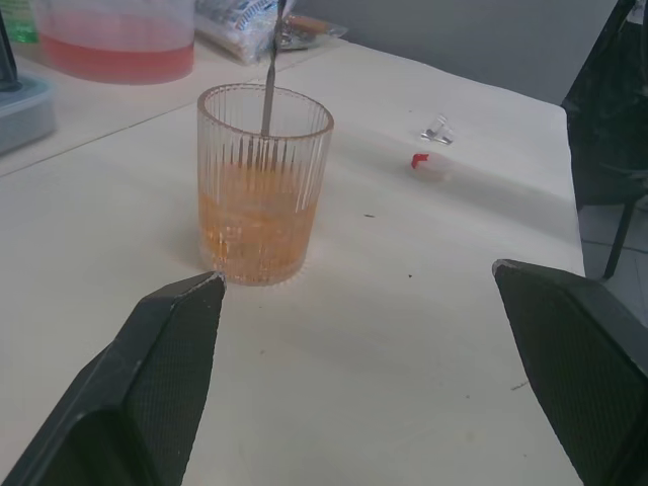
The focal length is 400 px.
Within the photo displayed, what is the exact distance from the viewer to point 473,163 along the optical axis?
1.387ft

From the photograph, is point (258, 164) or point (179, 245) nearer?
point (258, 164)

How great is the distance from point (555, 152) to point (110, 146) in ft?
1.60

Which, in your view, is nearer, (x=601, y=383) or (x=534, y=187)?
(x=601, y=383)

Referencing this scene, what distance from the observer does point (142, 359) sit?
0.06 metres

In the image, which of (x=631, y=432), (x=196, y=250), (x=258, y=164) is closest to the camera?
(x=631, y=432)

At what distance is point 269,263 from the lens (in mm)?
226

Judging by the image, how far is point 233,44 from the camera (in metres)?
0.52

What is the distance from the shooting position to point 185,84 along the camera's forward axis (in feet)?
1.47

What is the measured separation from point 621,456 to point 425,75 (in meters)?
0.68

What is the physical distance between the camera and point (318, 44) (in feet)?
2.21

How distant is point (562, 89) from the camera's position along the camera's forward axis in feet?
2.17

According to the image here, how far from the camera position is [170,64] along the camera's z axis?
0.43 meters

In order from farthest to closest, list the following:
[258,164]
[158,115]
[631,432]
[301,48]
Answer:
[301,48] > [158,115] > [258,164] > [631,432]

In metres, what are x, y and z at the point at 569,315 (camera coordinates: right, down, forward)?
(0.044, 0.013, 0.072)

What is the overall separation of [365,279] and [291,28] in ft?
1.69

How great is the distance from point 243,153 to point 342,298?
0.340ft

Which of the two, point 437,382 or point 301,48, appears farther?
point 301,48

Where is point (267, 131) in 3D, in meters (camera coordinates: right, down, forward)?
(-0.034, -0.066, 0.237)

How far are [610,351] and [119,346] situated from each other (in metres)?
0.08

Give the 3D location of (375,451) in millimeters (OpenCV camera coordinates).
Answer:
(21, 89, 170)

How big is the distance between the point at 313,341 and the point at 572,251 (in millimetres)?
241

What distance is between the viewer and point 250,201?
0.20m
